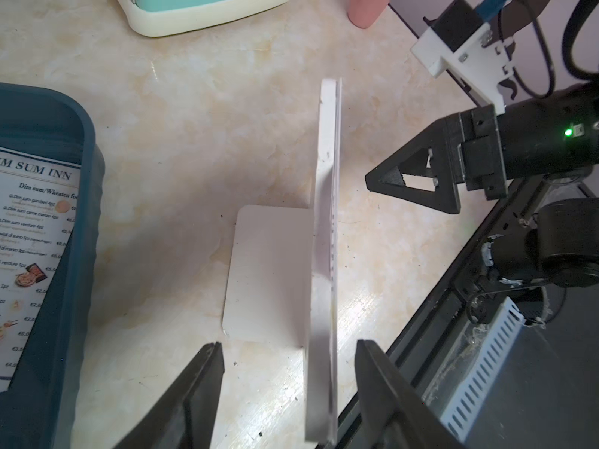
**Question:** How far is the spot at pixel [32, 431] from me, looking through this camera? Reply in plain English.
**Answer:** The z-distance from the camera to the spot at pixel [32, 431] is 21 cm.

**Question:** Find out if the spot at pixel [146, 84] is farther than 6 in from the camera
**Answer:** yes

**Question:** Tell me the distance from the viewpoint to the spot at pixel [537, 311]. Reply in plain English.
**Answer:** The z-distance from the camera to the spot at pixel [537, 311] is 41 cm.

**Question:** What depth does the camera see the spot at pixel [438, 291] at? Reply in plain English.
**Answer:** The camera is separated from the spot at pixel [438, 291] by 37 cm.

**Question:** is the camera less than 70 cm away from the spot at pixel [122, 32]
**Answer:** yes

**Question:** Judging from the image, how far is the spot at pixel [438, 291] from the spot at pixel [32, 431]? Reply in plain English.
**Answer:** The spot at pixel [438, 291] and the spot at pixel [32, 431] sit about 47 cm from each other.

